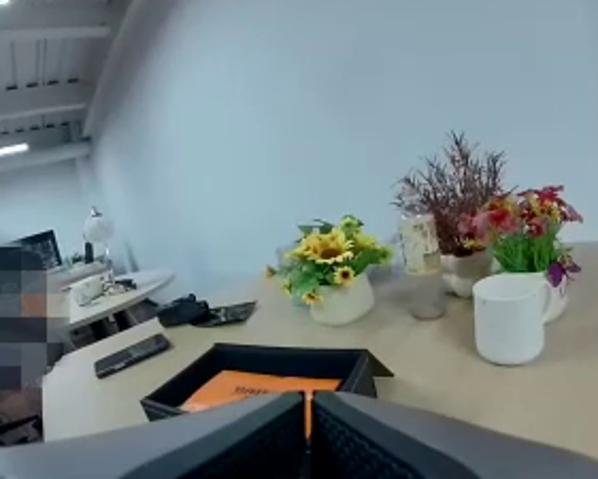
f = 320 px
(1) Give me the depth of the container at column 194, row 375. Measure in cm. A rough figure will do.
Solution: Roughly 35 centimetres
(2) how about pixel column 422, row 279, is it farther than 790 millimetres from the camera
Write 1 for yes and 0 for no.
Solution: 0
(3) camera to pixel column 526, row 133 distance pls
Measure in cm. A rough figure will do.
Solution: Roughly 67 centimetres
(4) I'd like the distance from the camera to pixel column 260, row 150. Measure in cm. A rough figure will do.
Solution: Roughly 142 centimetres
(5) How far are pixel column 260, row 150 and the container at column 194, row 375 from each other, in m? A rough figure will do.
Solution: Roughly 1.21 metres
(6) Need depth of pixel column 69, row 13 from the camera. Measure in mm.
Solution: Roughly 1961 millimetres
